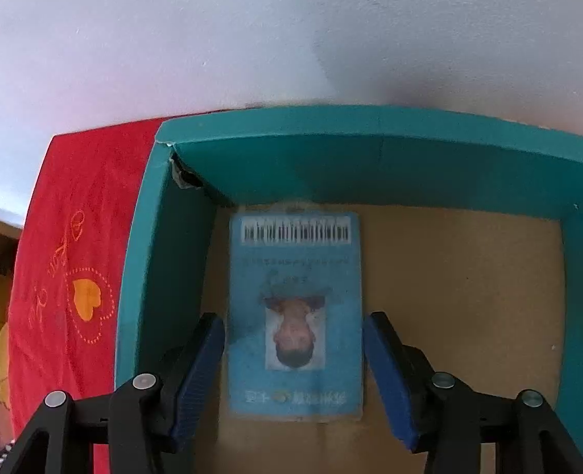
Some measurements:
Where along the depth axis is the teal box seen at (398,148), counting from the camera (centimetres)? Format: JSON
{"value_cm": 9.6}
